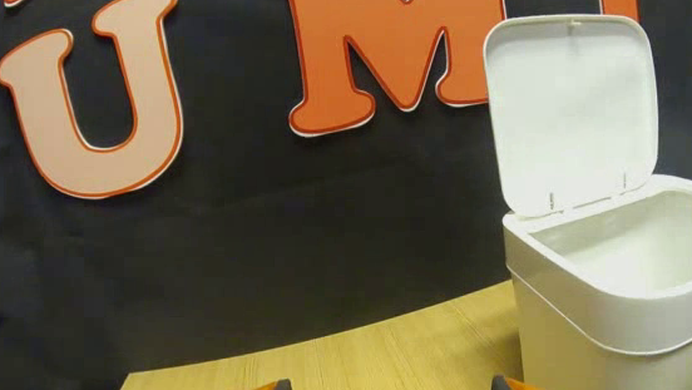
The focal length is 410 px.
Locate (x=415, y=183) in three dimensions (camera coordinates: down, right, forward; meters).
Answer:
(-0.019, 0.103, 0.587)

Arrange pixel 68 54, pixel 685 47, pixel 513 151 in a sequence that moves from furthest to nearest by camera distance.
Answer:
pixel 685 47 → pixel 68 54 → pixel 513 151

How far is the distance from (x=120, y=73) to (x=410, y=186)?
451 mm

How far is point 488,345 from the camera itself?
0.53 m

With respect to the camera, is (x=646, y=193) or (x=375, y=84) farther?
(x=375, y=84)

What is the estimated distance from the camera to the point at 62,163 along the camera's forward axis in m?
0.47

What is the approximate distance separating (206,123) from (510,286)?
1.950 feet

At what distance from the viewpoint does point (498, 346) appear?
521mm

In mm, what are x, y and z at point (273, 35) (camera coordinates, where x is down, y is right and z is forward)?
(-235, -97, 480)

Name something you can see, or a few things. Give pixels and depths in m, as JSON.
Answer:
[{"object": "bin", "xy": [648, 307], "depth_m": 0.171}]

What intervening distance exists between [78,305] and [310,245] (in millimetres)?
417

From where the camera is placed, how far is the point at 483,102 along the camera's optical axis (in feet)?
1.84

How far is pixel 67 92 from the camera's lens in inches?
17.23

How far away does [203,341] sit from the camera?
611mm

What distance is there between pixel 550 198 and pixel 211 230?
1.449ft

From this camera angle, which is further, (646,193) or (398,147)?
(398,147)

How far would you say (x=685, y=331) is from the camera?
0.17 meters

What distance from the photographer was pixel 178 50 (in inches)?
18.13
